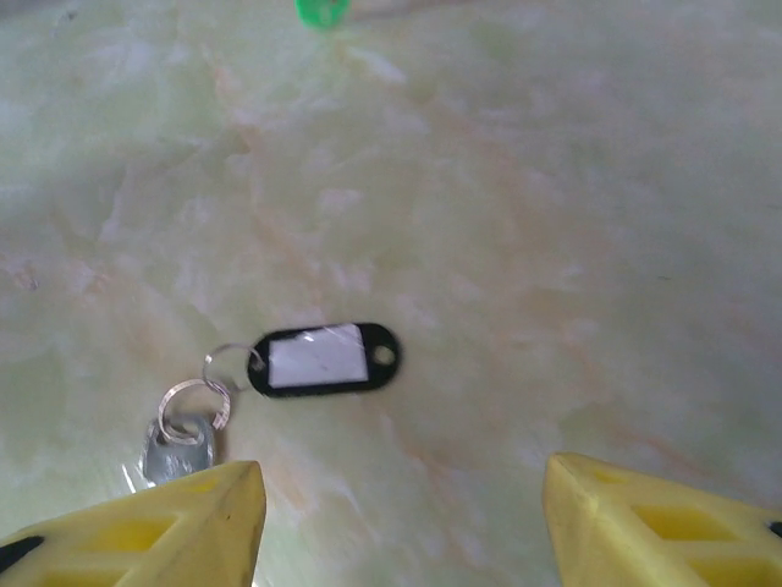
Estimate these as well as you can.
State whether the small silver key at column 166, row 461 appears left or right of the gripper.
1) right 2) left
2) left
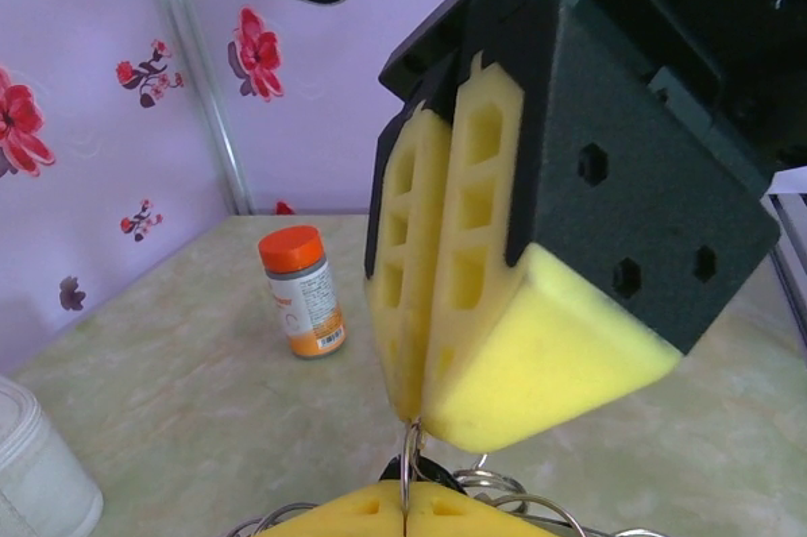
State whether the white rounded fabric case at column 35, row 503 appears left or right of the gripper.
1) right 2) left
2) left
